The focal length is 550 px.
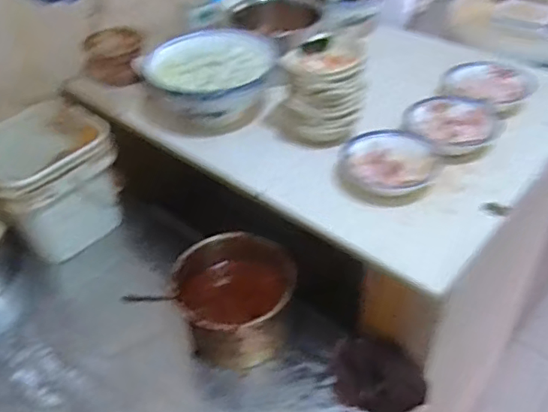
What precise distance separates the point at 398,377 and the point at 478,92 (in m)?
0.47

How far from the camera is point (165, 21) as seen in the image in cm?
113.3

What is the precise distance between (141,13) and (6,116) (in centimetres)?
33.7

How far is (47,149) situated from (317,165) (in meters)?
0.59

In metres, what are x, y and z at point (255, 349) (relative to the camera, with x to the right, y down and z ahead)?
(-0.027, 0.206, 0.796)

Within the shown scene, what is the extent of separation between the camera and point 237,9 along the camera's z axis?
1.00m

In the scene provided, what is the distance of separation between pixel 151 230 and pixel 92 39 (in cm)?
38.3

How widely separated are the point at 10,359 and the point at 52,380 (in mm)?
84

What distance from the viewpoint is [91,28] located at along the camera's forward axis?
1029mm

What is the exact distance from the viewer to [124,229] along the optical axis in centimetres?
105.5

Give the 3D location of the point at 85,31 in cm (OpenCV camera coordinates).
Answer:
(-35.9, -33.4, 102.1)

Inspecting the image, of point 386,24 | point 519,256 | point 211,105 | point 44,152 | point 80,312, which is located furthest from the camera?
point 386,24

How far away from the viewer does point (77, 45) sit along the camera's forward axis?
1024 mm

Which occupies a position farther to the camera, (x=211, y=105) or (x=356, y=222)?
(x=211, y=105)

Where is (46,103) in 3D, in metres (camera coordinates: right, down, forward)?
(-0.441, -0.198, 1.036)

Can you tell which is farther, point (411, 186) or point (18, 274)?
point (18, 274)

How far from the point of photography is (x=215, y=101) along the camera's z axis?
79.7 cm

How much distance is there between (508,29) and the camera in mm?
1481

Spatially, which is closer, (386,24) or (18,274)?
(18,274)

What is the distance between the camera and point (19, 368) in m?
0.81

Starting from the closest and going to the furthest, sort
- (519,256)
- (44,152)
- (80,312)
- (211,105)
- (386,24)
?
(211,105), (80,312), (44,152), (519,256), (386,24)

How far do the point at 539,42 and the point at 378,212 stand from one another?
1.04m

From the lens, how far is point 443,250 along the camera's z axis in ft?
2.20
